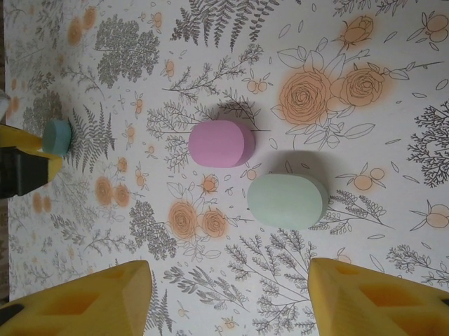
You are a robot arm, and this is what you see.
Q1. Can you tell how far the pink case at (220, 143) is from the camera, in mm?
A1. That's 229 mm.

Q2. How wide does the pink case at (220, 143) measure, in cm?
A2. Probably around 3.9 cm.

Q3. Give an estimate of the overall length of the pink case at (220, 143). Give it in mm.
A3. I make the pink case at (220, 143) about 60 mm.

